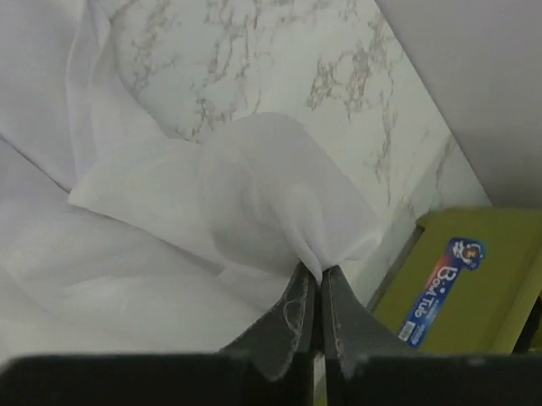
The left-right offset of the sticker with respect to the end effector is 13.4 cm to the right.
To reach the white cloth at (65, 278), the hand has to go left.
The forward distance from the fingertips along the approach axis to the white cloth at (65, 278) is 3.7 cm.
